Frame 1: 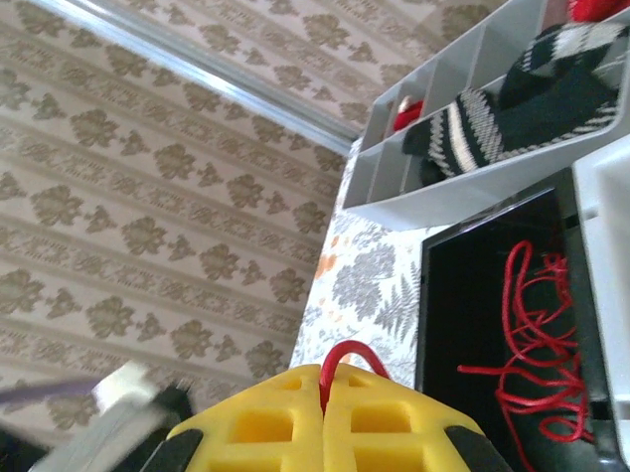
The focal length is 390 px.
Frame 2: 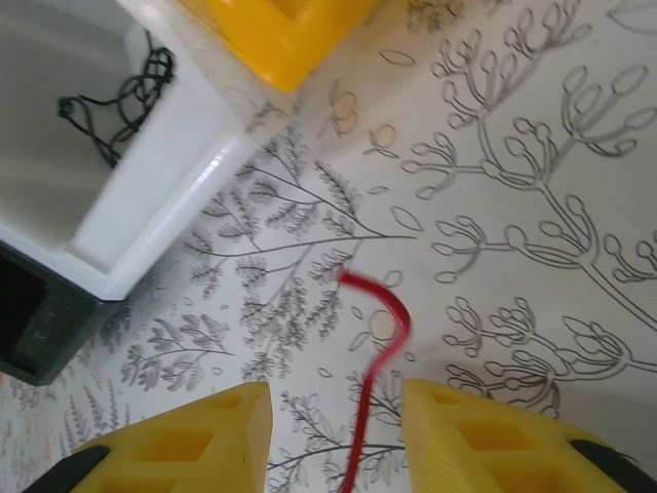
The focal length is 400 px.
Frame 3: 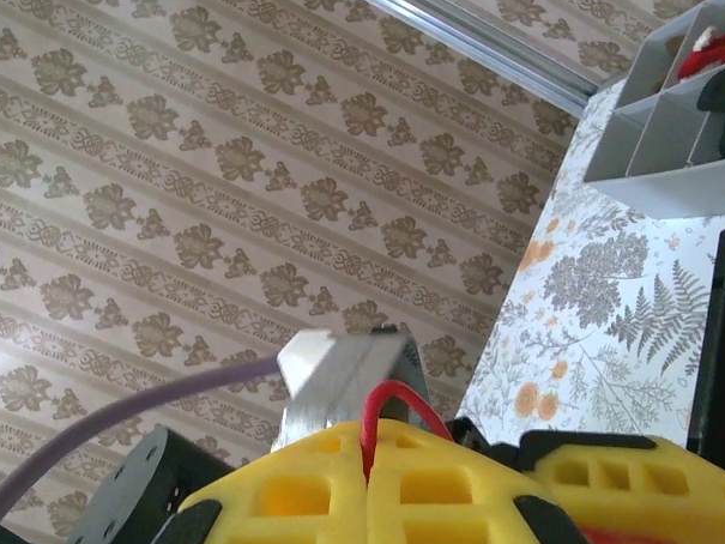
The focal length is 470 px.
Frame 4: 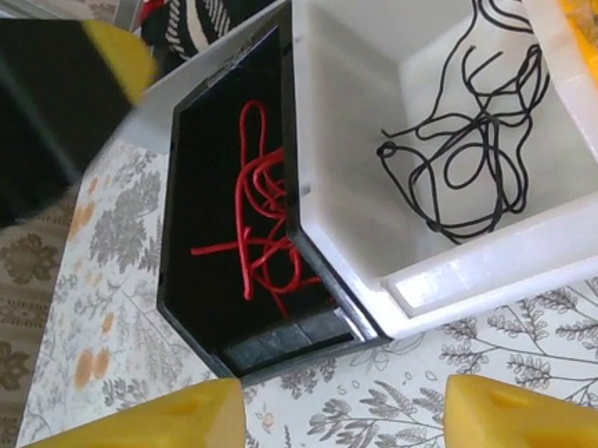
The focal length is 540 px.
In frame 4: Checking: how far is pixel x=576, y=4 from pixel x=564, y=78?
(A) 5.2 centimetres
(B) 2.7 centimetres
B
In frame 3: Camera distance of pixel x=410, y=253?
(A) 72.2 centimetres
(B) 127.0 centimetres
A
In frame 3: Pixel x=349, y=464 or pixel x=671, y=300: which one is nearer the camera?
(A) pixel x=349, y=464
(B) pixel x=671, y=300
A
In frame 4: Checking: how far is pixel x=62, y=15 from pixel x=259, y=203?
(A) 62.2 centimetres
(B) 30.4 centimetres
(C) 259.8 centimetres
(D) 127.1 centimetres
A
